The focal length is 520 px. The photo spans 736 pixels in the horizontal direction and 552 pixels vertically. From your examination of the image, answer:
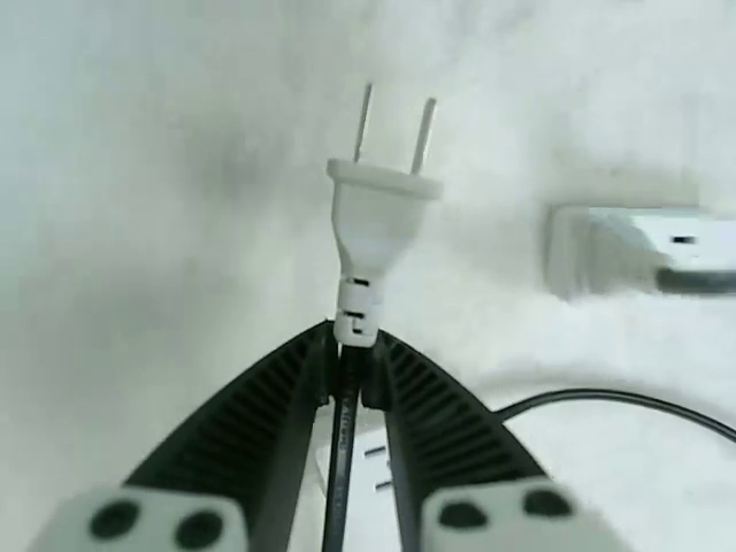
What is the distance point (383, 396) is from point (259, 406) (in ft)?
0.094

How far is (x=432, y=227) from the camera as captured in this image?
0.521 feet

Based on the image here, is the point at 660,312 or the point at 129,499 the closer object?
the point at 129,499

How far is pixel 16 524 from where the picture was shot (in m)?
0.175

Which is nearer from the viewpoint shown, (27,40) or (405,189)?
(405,189)

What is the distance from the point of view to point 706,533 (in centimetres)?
18.6

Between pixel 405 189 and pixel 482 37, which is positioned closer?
pixel 405 189

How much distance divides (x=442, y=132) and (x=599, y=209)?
0.053 m

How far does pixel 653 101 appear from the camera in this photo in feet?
0.503

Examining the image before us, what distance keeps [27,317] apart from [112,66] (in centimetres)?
8.1

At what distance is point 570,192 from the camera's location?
0.158m

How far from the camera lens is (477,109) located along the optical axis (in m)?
0.152

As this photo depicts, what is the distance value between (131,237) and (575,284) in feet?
0.447

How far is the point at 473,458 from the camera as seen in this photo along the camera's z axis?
0.091 m

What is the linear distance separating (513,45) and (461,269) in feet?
0.218

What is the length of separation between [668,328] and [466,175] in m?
0.084

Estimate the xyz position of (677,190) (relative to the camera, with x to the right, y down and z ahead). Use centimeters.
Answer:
(9.2, -2.6, 15.9)

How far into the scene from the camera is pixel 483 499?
0.076 m

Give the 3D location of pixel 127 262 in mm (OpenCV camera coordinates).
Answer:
(-76, -4, 158)

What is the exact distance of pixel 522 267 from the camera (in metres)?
0.163

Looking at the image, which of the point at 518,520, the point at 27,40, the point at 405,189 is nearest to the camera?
the point at 518,520

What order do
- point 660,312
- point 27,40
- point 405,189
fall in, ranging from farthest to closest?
1. point 660,312
2. point 27,40
3. point 405,189

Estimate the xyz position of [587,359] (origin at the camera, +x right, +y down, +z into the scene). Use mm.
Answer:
(69, 27, 171)
